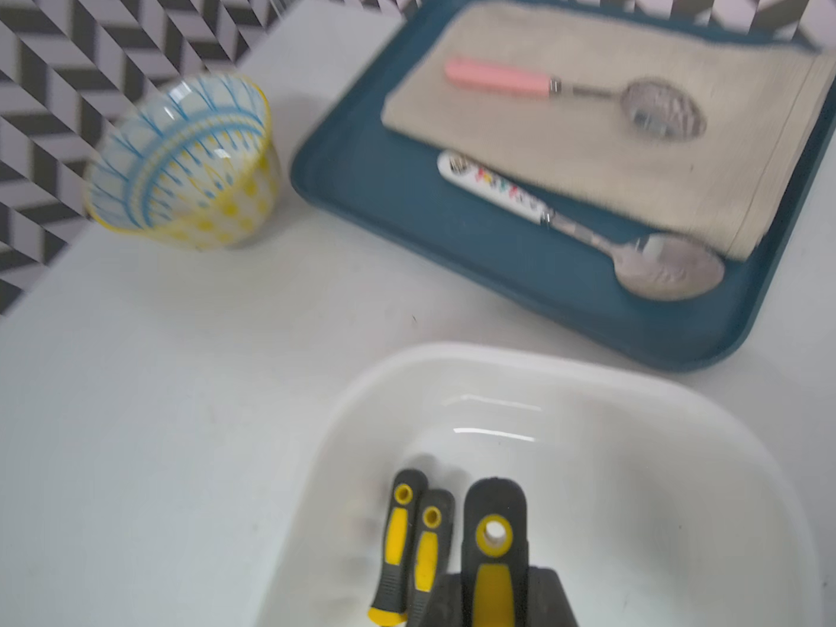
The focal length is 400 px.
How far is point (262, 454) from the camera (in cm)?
22.2
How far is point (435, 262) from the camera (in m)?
0.237
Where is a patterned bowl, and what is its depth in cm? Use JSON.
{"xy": [183, 171], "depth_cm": 30.3}
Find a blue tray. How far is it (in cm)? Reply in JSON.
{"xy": [364, 171], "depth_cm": 27.9}
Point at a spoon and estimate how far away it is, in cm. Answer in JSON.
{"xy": [656, 104], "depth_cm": 23.8}
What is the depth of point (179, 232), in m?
0.245
